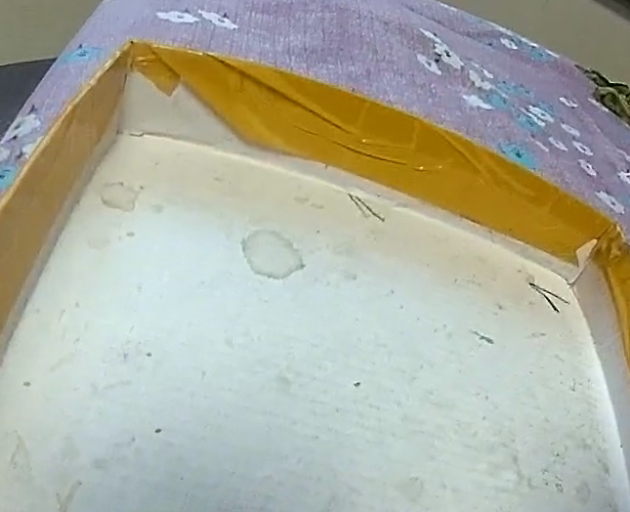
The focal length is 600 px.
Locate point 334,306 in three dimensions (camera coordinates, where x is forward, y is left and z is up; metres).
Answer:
(0.201, -0.006, -0.017)

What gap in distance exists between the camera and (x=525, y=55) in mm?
598

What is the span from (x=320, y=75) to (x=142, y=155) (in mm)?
175

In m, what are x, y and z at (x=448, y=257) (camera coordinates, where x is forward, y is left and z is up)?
(0.250, -0.056, 0.002)

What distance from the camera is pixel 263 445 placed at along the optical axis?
0.498 feet

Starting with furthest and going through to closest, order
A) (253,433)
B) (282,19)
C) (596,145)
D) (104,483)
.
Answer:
(596,145), (282,19), (253,433), (104,483)

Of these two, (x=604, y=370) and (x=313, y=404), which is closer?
(x=313, y=404)

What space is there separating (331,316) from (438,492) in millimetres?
66

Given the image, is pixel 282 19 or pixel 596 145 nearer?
pixel 282 19

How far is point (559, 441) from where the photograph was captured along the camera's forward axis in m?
0.20

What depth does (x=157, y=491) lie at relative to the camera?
13.1 cm

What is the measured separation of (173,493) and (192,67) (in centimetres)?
16.2

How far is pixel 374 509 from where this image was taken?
0.15 m

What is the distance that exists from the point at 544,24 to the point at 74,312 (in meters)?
1.38

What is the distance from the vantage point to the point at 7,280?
13.7cm

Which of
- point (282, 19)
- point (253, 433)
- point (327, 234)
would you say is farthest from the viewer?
point (282, 19)

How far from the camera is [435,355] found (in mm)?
203

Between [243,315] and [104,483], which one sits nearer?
[104,483]

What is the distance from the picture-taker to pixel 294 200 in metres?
0.24

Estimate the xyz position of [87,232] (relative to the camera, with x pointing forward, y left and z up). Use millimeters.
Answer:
(187, 73, 10)

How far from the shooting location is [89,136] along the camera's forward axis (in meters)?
0.19

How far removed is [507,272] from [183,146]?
0.15 meters

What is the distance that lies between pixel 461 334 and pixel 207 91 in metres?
0.13
